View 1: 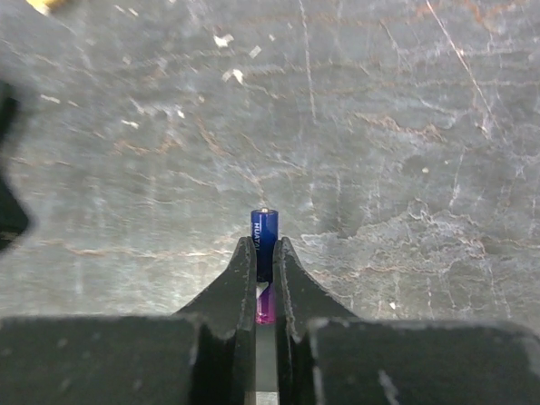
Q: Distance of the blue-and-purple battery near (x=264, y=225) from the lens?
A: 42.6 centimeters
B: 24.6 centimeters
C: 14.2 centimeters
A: C
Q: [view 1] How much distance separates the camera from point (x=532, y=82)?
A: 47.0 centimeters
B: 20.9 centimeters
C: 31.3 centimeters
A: B
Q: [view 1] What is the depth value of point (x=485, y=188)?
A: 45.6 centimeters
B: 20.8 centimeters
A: B
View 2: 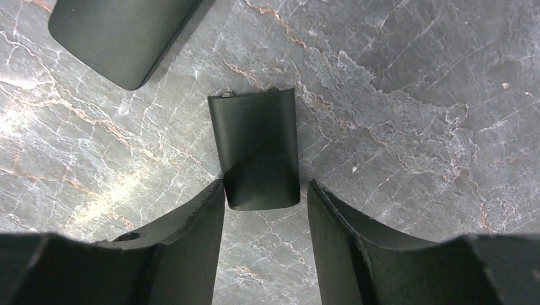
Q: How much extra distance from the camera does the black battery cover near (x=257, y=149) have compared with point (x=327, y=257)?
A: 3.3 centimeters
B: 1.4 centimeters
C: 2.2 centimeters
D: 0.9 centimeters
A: A
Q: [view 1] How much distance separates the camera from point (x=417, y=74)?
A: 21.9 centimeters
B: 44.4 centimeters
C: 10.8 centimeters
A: A
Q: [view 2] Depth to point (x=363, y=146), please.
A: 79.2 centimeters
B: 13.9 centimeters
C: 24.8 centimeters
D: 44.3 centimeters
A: B
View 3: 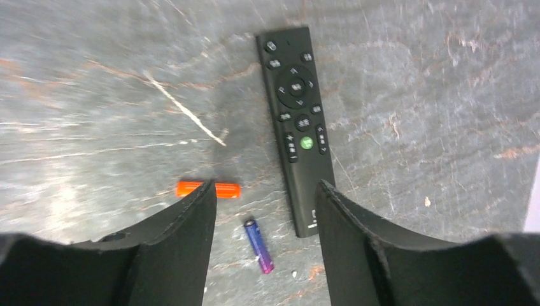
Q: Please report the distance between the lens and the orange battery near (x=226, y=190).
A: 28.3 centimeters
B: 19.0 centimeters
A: B
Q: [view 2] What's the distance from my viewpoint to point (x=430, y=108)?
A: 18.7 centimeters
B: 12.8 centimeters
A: B
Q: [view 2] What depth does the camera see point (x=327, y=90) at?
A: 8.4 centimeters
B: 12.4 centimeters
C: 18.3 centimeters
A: B
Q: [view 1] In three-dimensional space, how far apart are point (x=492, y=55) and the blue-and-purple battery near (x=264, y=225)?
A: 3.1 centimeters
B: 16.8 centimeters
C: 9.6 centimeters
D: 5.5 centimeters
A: B
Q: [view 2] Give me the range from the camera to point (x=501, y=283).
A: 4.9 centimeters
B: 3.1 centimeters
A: B
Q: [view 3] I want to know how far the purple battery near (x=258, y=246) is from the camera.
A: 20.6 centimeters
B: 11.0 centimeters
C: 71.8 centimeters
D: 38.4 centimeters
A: A
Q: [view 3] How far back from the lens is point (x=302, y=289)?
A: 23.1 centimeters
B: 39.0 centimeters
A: A
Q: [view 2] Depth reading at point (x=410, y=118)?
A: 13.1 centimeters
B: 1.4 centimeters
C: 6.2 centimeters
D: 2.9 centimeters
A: A
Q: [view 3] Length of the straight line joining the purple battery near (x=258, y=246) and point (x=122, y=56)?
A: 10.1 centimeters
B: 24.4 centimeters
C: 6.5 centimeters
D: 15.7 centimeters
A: D
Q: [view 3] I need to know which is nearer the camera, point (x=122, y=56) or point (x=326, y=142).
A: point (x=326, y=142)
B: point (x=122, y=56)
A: B
